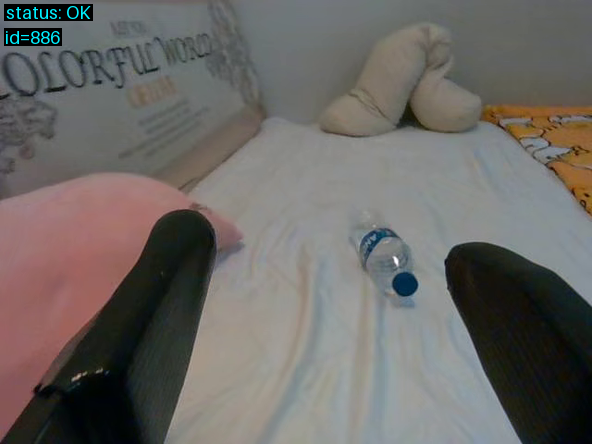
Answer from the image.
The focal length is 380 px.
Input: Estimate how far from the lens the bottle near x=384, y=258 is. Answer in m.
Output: 0.486
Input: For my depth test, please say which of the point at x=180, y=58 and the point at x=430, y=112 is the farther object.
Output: point at x=430, y=112
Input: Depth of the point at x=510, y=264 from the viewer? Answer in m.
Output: 0.083
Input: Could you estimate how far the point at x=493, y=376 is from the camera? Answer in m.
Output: 0.084
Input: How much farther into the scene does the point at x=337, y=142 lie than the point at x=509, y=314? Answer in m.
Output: 0.995
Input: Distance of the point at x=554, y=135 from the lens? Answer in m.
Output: 0.981
